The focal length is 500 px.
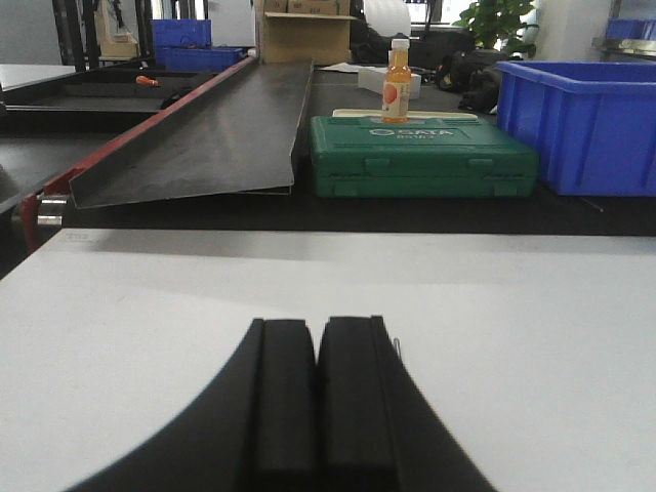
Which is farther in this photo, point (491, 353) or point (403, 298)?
point (403, 298)

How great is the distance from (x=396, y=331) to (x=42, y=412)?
1.060 ft

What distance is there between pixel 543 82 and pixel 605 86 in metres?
0.11

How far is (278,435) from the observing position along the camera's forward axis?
0.08 meters

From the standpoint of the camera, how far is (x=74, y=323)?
51.8 centimetres

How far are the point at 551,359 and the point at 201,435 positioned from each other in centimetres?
48.2

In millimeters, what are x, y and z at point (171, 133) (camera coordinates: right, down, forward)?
(-305, -185, 1064)

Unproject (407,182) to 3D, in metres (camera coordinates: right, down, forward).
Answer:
(0.137, -0.059, 0.765)

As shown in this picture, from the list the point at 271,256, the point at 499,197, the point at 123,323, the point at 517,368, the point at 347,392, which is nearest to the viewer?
the point at 347,392

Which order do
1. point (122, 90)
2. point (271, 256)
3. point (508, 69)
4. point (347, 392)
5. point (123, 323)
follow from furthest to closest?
point (122, 90), point (508, 69), point (271, 256), point (123, 323), point (347, 392)

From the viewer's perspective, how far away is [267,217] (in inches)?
29.78

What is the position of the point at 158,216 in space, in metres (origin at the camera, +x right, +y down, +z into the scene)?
(-0.239, -0.008, 0.762)

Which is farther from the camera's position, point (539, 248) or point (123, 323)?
point (539, 248)

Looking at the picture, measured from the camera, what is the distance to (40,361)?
461mm

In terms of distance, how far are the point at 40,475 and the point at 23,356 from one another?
149 millimetres

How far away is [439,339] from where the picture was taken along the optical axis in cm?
50.8

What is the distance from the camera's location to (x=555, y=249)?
2.324 feet

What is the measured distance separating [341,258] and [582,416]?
33.2 centimetres

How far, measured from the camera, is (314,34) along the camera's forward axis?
2.56m

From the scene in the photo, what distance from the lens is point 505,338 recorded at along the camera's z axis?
51.2 cm

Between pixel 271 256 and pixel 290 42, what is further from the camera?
pixel 290 42

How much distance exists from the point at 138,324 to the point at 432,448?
493 millimetres

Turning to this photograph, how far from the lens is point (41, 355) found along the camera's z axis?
0.47m
